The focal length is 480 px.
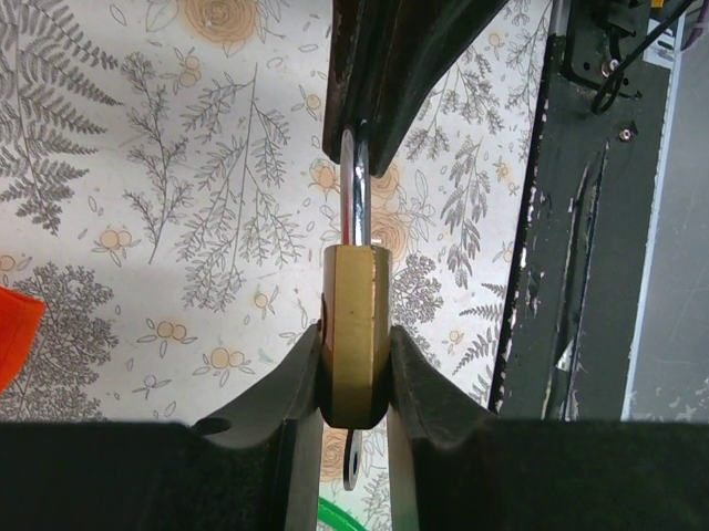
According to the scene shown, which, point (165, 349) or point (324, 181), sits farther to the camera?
point (324, 181)

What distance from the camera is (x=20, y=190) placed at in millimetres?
261

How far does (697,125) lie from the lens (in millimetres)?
406

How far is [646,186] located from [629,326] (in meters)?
0.118

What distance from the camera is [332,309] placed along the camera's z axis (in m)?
0.105

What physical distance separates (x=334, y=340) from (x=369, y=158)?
0.049m

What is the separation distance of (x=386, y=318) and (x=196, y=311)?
20.7 cm

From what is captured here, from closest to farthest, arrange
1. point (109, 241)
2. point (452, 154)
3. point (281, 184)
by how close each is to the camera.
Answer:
point (109, 241)
point (281, 184)
point (452, 154)

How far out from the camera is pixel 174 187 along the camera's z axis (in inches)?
11.21

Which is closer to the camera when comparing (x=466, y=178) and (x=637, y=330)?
(x=466, y=178)

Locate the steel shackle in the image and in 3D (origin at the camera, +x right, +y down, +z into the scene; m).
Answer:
(355, 199), at (0.000, -0.016, 0.115)

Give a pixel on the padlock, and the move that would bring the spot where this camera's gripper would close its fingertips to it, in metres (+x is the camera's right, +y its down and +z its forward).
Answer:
(355,315), offset (-0.001, -0.009, -0.045)

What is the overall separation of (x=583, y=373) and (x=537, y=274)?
90 mm

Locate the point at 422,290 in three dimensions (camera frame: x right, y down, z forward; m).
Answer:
(0.048, 0.017, 0.334)

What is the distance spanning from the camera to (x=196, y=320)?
290 millimetres

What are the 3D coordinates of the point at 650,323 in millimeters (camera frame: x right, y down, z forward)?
(251, 49, 394)

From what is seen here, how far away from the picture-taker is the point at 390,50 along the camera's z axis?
10.2cm

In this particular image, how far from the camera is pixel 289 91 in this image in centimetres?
30.4

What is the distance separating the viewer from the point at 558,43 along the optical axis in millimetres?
365
